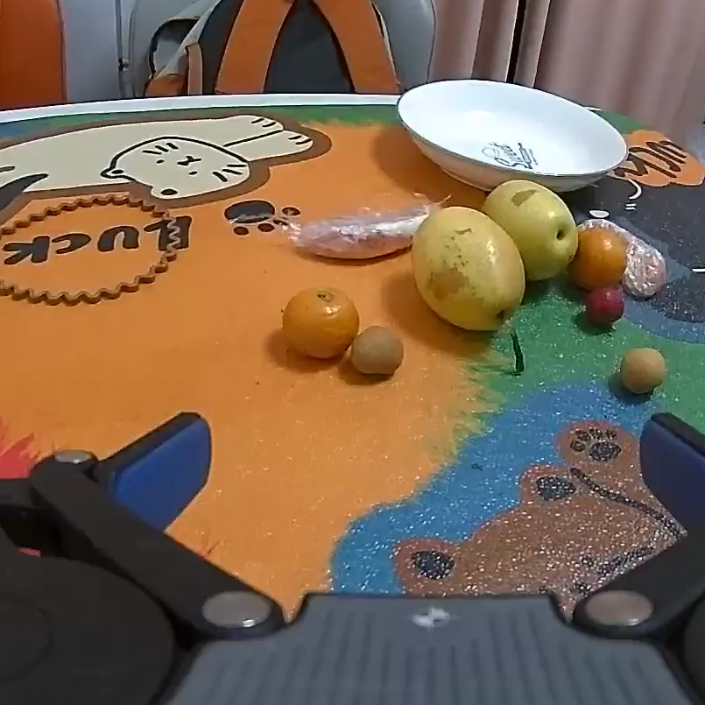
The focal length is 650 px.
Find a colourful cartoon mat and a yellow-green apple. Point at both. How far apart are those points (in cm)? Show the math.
Colourful cartoon mat: at (103, 381), depth ≈ 30.5 cm
Yellow-green apple: at (530, 229), depth ≈ 38.9 cm
Offset in the image plane ≈ 24.4 cm
Depth offset = 38.9 - 30.5 = 8.4 cm
Distance = √(offset in the image plane² + depth offset²) = √(24.4² + 8.4²) = 25.8 cm
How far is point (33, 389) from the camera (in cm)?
29.2
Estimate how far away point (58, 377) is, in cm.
30.0
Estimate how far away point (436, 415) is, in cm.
32.3
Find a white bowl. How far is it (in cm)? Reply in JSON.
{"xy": [511, 133], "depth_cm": 60.8}
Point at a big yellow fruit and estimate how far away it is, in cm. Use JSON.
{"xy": [467, 267], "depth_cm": 35.0}
